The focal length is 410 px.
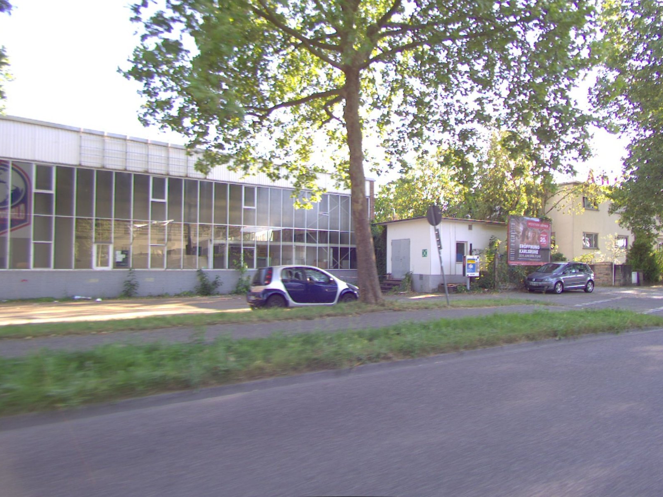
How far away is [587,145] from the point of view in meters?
10.1

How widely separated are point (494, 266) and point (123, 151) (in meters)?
20.3

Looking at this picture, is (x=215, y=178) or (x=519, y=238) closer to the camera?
(x=519, y=238)

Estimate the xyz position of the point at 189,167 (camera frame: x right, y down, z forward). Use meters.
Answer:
(-7.95, -4.39, 23.38)

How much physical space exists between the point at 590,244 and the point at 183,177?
106ft

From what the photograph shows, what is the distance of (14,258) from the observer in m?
19.8

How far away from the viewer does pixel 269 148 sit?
15945 millimetres

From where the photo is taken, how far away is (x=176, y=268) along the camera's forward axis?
907 inches

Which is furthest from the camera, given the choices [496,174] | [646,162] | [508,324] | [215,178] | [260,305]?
[496,174]

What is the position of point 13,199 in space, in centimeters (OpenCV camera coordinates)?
(-1480, -219, 1976)

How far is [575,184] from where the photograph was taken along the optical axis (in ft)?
90.0

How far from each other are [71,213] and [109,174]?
259 centimetres

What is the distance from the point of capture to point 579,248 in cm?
2948

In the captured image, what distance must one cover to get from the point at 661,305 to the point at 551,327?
726 cm

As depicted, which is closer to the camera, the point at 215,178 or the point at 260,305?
the point at 260,305

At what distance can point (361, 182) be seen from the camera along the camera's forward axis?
11.3 m

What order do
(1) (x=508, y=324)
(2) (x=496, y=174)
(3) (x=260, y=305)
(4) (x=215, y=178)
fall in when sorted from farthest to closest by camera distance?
(2) (x=496, y=174)
(4) (x=215, y=178)
(3) (x=260, y=305)
(1) (x=508, y=324)

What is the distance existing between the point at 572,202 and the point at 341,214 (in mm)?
19042

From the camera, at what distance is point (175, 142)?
23.0 meters

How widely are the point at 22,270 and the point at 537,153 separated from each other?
73.1 feet

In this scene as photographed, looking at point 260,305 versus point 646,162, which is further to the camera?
point 646,162

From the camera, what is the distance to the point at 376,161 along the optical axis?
15.5 m

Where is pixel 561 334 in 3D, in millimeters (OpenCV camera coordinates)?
(4341, 1551, 7497)
